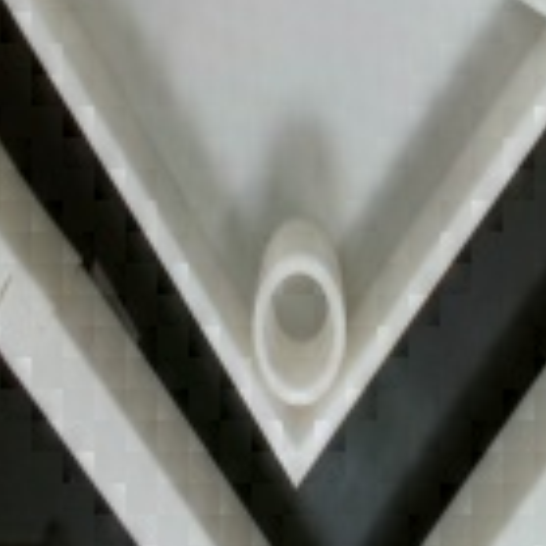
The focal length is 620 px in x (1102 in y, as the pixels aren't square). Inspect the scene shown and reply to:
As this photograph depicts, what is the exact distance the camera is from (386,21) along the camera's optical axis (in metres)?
0.222

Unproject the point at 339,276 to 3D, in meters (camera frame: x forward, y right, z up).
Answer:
(0.227, 0.025, -0.001)

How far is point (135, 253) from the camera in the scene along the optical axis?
24.5 centimetres

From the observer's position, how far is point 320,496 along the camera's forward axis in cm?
26.2

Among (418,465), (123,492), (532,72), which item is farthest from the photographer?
(418,465)

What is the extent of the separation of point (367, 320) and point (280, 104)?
56 millimetres

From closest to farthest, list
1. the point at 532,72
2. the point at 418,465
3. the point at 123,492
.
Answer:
1. the point at 532,72
2. the point at 123,492
3. the point at 418,465

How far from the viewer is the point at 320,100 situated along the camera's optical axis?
229 millimetres

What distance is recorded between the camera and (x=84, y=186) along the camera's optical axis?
24.1cm

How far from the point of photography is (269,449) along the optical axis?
25.8 centimetres

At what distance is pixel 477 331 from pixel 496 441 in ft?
0.093

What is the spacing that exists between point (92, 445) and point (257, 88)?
0.096 meters

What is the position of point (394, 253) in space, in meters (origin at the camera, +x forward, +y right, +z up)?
(0.239, 0.047, 0.004)

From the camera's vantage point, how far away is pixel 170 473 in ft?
0.768

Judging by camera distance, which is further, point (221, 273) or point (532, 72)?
point (221, 273)

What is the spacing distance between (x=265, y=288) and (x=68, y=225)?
0.271 feet

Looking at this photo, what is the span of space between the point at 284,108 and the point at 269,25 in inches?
0.71

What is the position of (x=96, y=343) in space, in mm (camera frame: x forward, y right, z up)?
(233, -66, -15)

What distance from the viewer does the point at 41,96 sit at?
0.235 meters

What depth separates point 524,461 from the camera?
0.236 m

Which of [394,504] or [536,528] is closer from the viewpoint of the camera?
[536,528]

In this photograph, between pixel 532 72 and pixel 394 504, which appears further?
pixel 394 504

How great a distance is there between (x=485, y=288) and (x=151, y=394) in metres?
0.133
